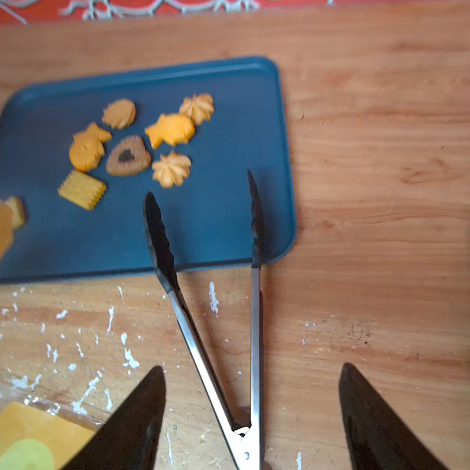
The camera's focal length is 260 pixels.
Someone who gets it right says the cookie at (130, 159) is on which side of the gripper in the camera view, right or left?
left
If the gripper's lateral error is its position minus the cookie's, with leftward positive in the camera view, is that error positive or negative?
negative
